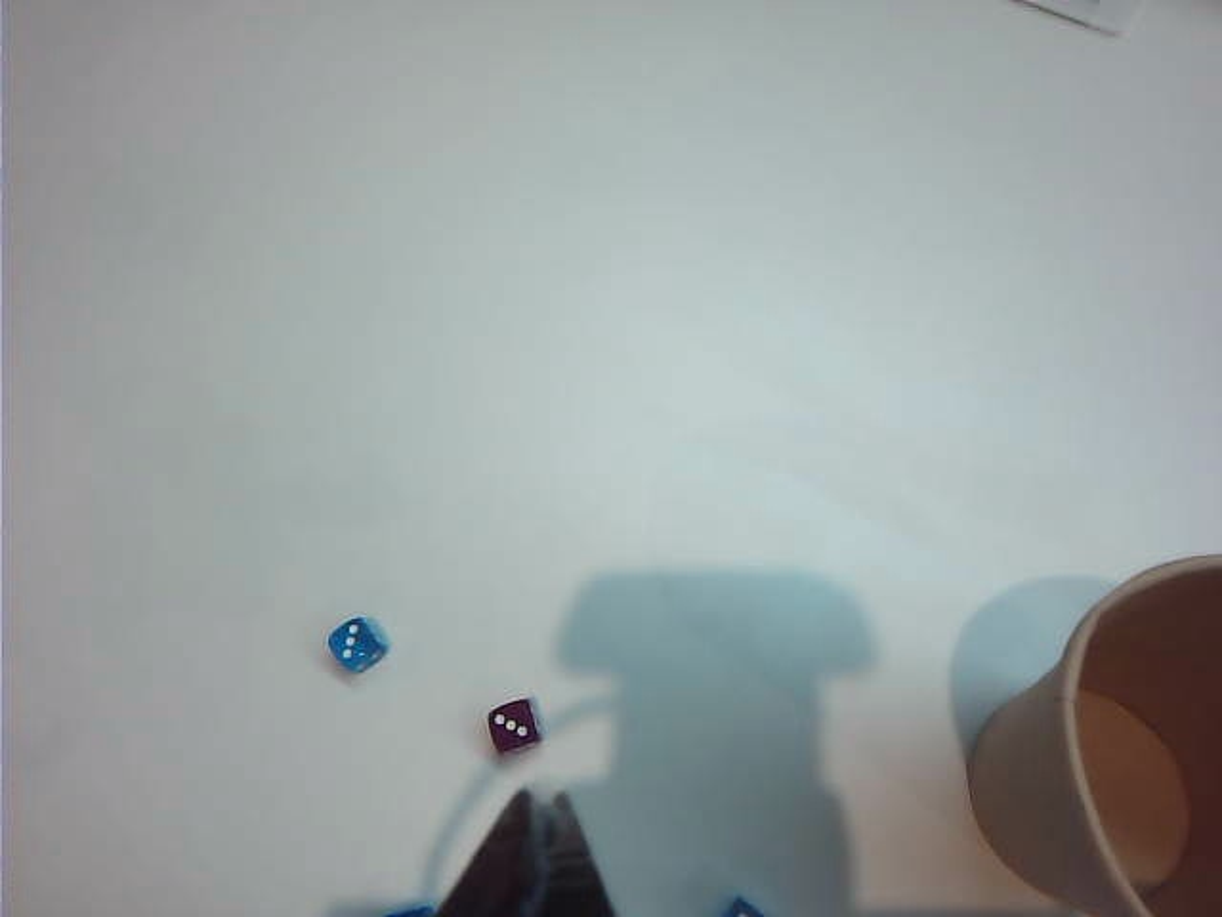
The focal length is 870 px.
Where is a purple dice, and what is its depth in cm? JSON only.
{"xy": [516, 721], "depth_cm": 23.5}
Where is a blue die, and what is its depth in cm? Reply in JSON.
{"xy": [358, 640], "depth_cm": 24.8}
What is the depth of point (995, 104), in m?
0.320
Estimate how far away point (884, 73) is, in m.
0.329
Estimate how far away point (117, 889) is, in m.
0.237
